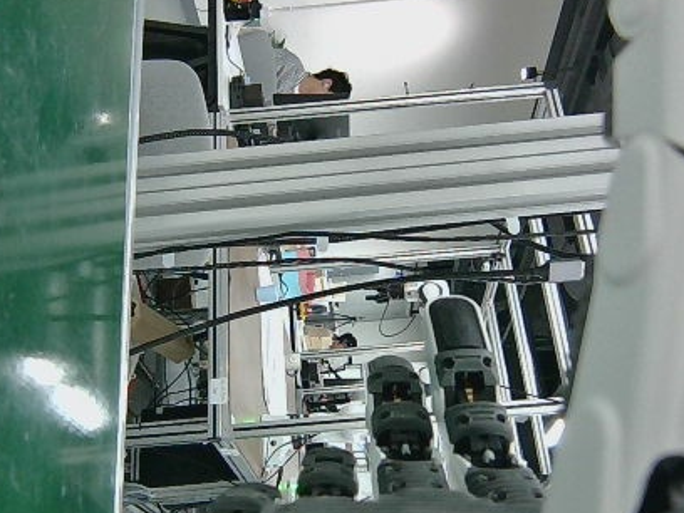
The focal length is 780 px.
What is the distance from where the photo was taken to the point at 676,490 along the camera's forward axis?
0.07 meters

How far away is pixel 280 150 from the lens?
553mm

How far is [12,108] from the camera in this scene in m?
0.22

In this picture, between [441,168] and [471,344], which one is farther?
[441,168]

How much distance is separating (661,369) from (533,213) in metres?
0.49

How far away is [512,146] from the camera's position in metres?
0.55

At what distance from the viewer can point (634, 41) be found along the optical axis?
0.265ft

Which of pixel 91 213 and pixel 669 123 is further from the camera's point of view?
pixel 91 213

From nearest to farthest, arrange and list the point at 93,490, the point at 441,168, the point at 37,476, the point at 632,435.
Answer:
the point at 632,435 < the point at 37,476 < the point at 93,490 < the point at 441,168

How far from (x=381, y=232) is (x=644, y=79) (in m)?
0.49

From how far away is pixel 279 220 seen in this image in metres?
0.54

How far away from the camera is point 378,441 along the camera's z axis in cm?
21.6

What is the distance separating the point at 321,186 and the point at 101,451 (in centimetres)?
29.1

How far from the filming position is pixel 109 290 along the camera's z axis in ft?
1.03

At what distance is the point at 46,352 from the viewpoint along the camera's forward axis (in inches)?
9.26

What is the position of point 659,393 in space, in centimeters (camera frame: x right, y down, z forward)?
(2.8, 1.2, 6.8)

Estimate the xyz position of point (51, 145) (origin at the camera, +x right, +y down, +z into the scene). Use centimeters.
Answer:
(-9.5, -3.7, 25.5)

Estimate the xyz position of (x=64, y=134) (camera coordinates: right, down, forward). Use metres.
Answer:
(-0.096, -0.042, 0.270)

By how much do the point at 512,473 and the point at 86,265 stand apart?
170 millimetres

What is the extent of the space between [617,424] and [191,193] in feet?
1.60

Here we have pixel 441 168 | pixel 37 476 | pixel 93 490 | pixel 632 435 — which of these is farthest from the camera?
pixel 441 168

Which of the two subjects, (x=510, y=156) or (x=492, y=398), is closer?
(x=492, y=398)
